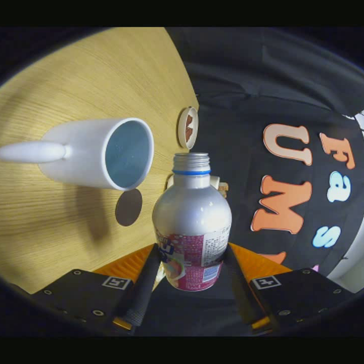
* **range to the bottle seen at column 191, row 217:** 105 millimetres
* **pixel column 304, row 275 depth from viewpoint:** 58 millimetres
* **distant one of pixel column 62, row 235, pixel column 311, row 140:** pixel column 311, row 140
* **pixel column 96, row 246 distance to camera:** 214 millimetres
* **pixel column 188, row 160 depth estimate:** 110 millimetres
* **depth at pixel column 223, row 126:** 658 millimetres
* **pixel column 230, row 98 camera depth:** 645 millimetres
